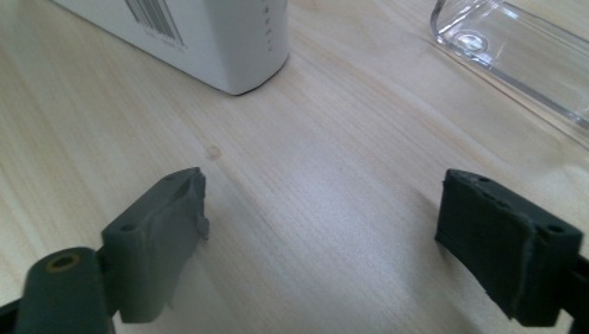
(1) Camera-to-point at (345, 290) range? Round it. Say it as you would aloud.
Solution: nine centimetres
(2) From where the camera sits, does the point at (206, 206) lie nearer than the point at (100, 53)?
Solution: yes
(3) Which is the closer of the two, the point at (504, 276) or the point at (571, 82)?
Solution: the point at (504, 276)
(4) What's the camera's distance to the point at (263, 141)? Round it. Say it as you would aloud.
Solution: twelve centimetres
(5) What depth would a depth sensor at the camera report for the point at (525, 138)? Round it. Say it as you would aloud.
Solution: twelve centimetres
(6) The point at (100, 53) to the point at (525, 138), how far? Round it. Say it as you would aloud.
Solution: nineteen centimetres
